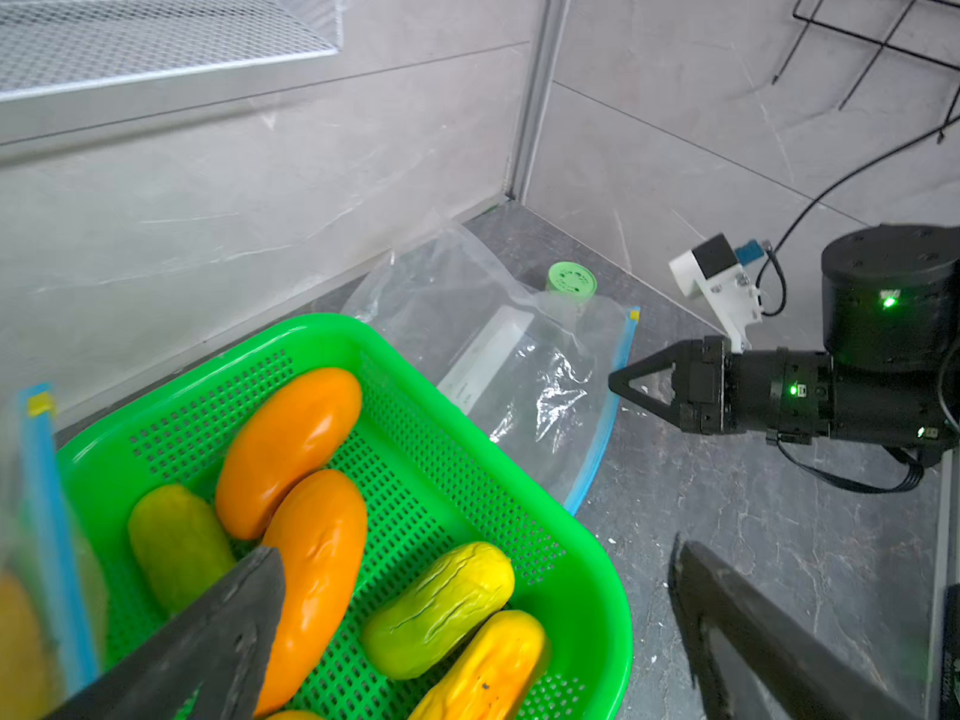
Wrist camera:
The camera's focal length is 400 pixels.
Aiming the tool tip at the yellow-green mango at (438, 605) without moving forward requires 2.8 cm to the left and 20.4 cm down.
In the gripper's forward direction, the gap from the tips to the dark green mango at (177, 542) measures 14.0 cm.
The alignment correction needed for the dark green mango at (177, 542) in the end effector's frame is 22.1 cm to the left and 16.7 cm down.
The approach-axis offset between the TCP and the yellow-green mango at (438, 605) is 12.0 cm.
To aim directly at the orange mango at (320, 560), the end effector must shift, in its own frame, down.
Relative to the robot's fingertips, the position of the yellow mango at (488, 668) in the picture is lower.
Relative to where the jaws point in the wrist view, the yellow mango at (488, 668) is 22.2 cm down.
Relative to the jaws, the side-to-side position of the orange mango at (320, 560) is 11.2 cm to the left.
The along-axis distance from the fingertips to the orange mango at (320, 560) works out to 12.9 cm.
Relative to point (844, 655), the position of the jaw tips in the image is higher.
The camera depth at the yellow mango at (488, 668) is 27.6 cm.
